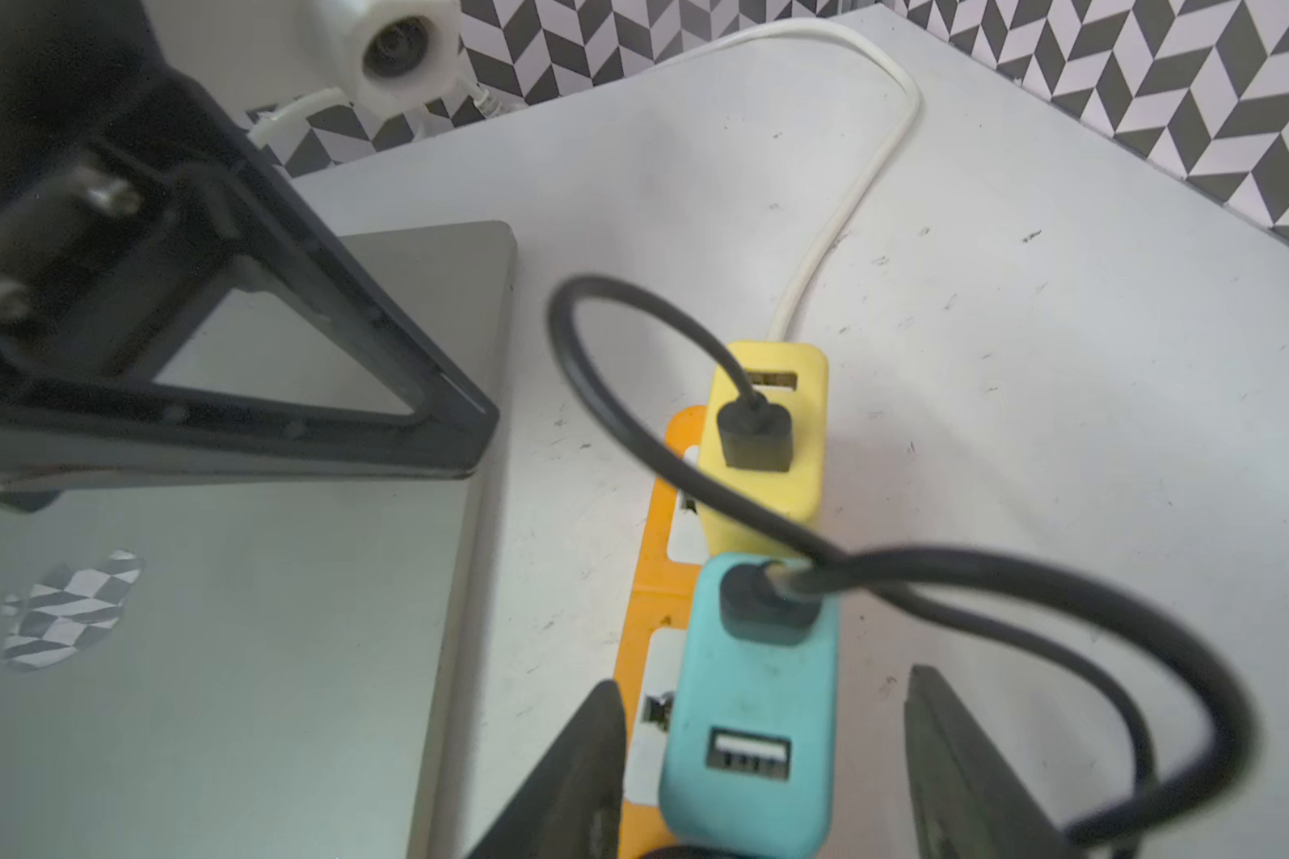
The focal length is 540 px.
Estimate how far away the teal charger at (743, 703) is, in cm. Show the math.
Physical span ≈ 2.4 cm
Endpoints: (674, 693), (835, 718)
Span in the image = √((835 − 674)² + (718 − 693)²) = 163 px
Distance = focal length × physical span / span in the image = 540 × 2.4 / 163 = 8.0 cm
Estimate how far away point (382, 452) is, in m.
0.110
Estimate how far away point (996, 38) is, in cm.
39.2
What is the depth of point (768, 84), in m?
0.386
